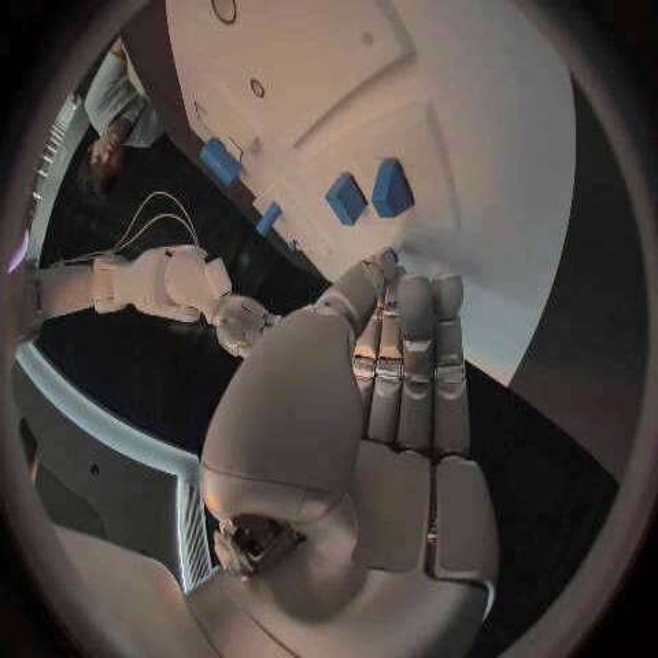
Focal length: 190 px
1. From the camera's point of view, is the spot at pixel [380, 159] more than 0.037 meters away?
Yes
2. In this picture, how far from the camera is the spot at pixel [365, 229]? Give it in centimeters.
13.9
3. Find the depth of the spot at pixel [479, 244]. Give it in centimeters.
7.1
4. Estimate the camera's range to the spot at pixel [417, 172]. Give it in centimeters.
6.4
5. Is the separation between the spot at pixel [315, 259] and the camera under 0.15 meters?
No
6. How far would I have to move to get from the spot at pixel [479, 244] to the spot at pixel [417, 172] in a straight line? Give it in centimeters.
4.3
